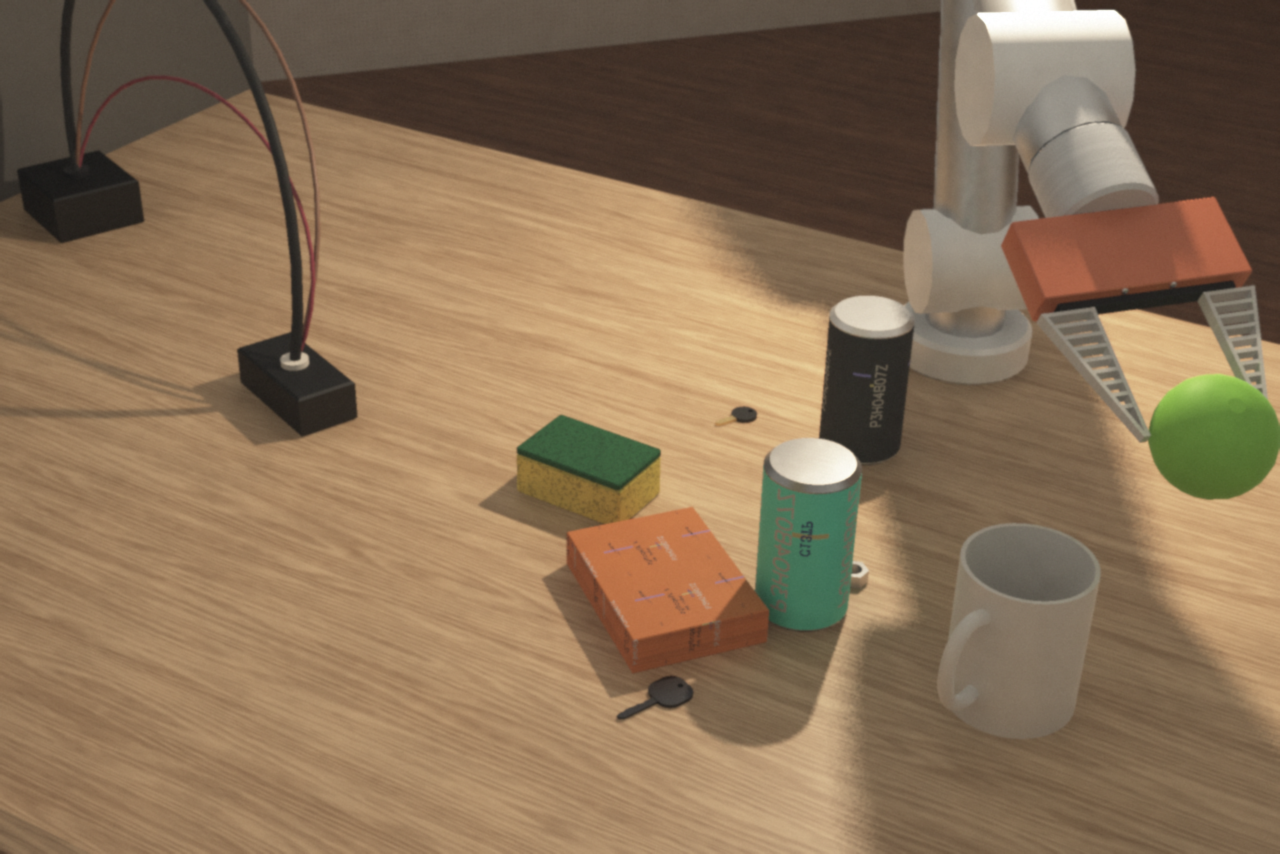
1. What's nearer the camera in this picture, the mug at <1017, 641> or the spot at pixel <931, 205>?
the mug at <1017, 641>
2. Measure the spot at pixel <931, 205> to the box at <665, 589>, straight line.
7.4ft
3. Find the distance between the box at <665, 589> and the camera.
3.9ft
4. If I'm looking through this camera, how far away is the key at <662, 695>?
3.7ft
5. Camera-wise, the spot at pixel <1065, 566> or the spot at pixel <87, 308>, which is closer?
the spot at pixel <1065, 566>
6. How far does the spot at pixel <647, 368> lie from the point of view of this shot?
5.0ft
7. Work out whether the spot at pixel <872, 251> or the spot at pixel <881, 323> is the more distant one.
the spot at pixel <872, 251>
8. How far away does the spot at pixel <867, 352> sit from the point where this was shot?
4.4ft
